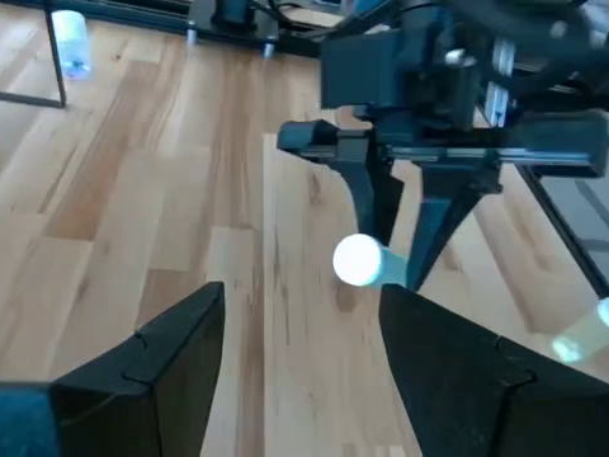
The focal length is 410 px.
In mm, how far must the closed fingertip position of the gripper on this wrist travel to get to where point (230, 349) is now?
184

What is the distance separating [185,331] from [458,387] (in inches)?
1.95

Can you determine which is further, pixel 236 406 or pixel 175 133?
pixel 175 133

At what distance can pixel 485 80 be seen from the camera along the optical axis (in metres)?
0.20

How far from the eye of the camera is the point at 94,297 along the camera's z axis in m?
0.27

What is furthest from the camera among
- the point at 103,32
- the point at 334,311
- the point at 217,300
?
the point at 103,32

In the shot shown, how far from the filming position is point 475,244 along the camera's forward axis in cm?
40.5

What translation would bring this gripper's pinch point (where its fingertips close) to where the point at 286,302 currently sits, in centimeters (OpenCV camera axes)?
(-1.6, 3.6, 19.9)

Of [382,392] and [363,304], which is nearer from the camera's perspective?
[382,392]

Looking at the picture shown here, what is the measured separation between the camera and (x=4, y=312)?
249mm

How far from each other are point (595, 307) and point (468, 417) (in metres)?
0.30

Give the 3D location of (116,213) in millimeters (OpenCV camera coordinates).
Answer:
(-154, -12, 324)

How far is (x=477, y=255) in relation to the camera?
0.40 meters

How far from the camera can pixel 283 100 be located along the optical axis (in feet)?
1.62

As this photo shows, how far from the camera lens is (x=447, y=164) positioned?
0.25 m

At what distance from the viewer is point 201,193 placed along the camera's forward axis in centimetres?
36.1

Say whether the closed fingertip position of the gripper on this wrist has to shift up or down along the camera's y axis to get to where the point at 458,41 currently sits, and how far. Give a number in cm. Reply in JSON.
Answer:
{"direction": "up", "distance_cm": 10.9}

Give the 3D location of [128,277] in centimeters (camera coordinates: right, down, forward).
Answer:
(-12.8, 3.6, 29.0)

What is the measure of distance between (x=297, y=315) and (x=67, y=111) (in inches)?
12.03

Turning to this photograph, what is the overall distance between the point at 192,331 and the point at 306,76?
1.723 feet

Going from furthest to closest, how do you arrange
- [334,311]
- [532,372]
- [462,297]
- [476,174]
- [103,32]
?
[103,32] → [462,297] → [334,311] → [476,174] → [532,372]

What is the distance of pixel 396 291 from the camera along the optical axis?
10.2cm

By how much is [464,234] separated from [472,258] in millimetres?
30

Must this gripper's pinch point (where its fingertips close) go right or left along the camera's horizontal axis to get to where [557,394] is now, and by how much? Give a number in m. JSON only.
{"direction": "right", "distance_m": 0.032}

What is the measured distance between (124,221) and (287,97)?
27.0 cm

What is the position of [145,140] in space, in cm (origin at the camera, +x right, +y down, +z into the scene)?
(-15.6, -8.6, 39.1)

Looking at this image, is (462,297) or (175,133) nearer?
(462,297)
